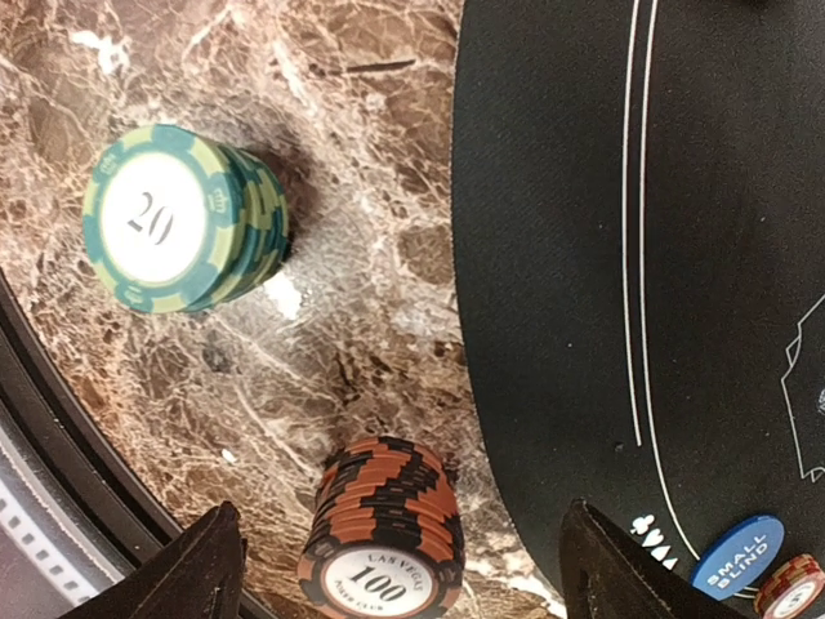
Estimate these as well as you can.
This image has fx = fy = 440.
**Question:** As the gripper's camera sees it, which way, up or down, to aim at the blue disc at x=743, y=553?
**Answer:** Down

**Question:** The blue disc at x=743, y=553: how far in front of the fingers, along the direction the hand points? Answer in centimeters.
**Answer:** 0.8 cm

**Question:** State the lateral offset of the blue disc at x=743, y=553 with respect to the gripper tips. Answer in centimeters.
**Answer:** 14.2 cm right

